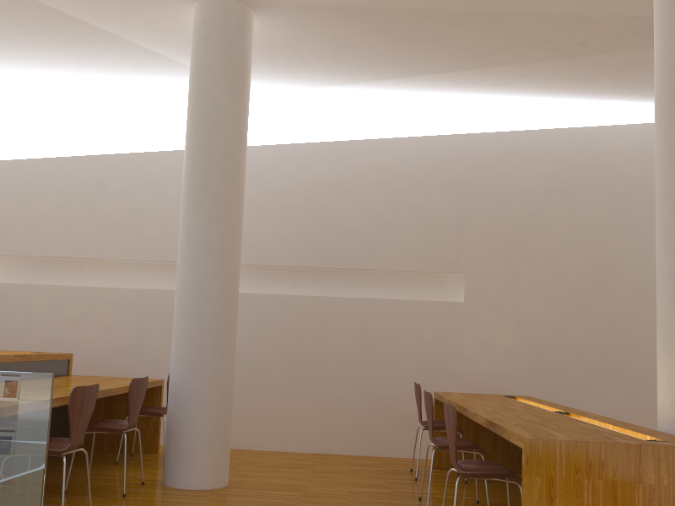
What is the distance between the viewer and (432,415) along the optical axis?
4419mm

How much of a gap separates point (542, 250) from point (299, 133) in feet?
8.09

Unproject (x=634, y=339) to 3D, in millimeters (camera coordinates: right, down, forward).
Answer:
(2597, 757, 6634)

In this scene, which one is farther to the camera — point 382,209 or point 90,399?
point 382,209

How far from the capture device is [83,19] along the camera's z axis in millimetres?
5675

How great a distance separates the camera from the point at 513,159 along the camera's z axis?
6853 millimetres

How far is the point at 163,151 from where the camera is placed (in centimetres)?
691

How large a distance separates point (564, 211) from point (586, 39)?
1.80m

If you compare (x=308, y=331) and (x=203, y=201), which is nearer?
(x=203, y=201)

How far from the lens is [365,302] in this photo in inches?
264

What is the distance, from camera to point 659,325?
3670mm

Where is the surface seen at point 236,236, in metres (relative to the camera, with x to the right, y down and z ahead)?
(-0.68, -0.11, 5.00)

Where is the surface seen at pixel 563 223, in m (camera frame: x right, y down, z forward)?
(2.02, -0.26, 6.77)

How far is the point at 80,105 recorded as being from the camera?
280 inches

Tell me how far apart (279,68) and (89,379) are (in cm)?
296

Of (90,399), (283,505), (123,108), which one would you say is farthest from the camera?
(123,108)

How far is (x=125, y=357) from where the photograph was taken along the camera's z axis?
668 centimetres

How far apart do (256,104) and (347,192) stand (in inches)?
48.6

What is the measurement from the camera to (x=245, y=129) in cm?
512

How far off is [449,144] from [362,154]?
2.61ft

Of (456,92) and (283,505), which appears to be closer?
(283,505)

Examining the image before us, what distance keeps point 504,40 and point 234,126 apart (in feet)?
6.90

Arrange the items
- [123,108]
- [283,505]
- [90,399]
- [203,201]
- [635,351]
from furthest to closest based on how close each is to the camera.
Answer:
[123,108] → [635,351] → [203,201] → [283,505] → [90,399]
